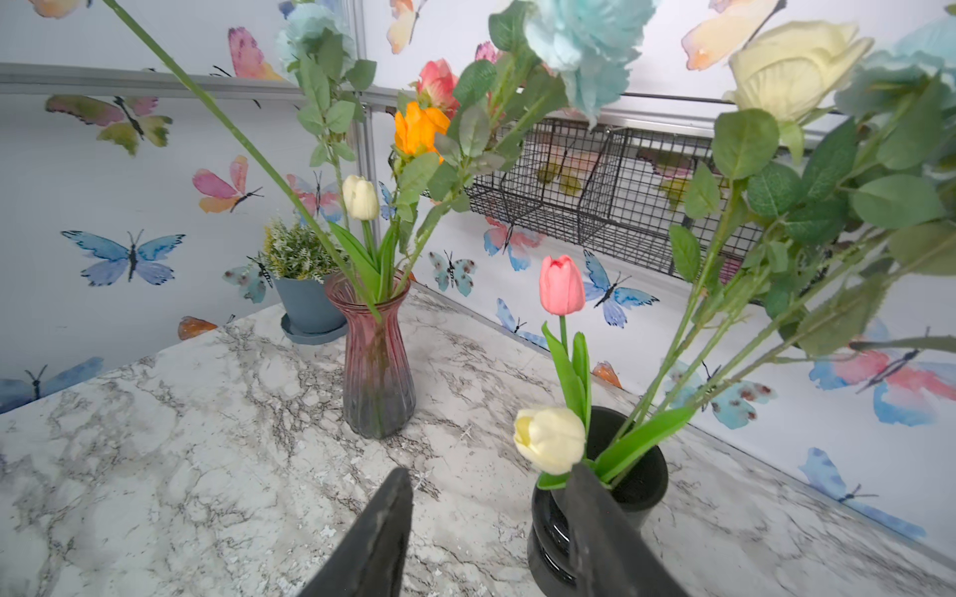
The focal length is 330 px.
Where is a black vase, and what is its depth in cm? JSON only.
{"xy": [549, 577], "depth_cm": 33.1}
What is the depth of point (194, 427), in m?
0.471
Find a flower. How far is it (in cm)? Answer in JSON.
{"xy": [549, 428], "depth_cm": 17.1}
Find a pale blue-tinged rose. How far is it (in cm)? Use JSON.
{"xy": [582, 36], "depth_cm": 17.6}
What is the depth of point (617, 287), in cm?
56.8
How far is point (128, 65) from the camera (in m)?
0.495
